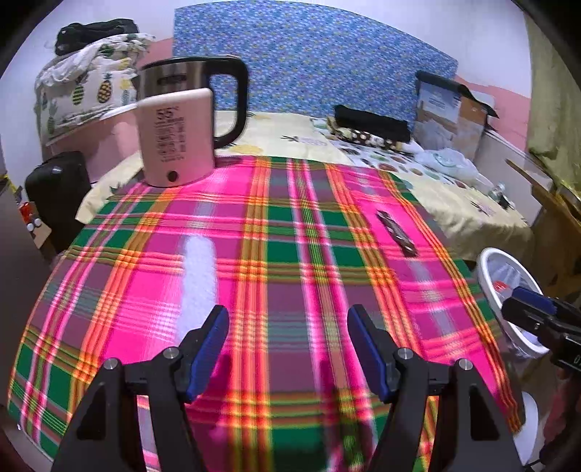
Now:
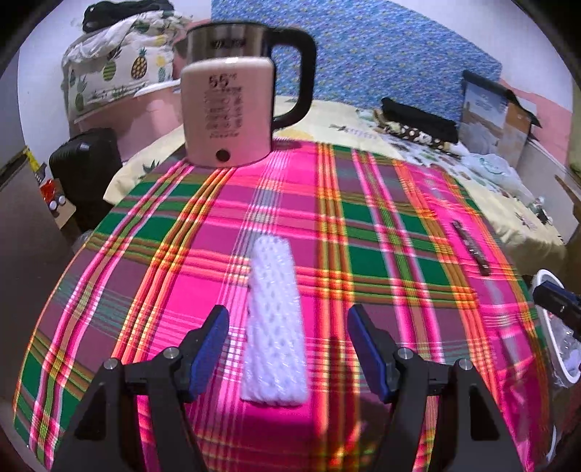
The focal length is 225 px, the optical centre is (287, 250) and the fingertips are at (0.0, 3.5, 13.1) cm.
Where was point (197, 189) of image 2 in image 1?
[151, 206]
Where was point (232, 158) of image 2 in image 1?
[180, 178]
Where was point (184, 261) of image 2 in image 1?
[140, 261]
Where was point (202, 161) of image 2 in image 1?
[155, 182]
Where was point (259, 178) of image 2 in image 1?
[201, 193]
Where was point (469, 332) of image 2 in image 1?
[384, 305]
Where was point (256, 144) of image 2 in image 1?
[200, 164]
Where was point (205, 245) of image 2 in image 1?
[155, 249]
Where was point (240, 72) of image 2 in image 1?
[182, 104]
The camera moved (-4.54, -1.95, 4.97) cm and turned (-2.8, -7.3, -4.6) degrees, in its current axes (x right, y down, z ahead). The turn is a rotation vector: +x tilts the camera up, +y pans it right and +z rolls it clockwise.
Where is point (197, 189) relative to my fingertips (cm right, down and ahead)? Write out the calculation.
In image 1: (151, 206)
Lens distortion: too large to triangulate
Depth by eye ≈ 24.6 cm
Right of the camera ≈ -10.7 cm
Down from the camera ≈ -7.3 cm
Offset = (right, down, depth) - fingertips = (-10.7, -7.3, 24.6) - (0.0, 3.5, 13.1) = (-10.7, -10.8, 11.5) cm
If I closed now, would that point be between the fingertips? no
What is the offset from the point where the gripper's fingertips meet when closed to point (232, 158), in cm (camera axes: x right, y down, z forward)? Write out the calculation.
In image 1: (180, 178)
Lens distortion: too large to triangulate
Depth by eye ≈ 28.5 cm
Right of the camera ≈ -7.6 cm
Down from the camera ≈ -12.7 cm
Offset = (right, down, depth) - fingertips = (-7.6, -12.7, 28.5) - (0.0, 3.5, 13.1) = (-7.6, -16.2, 15.4) cm
If I closed now, would that point be between the fingertips? no
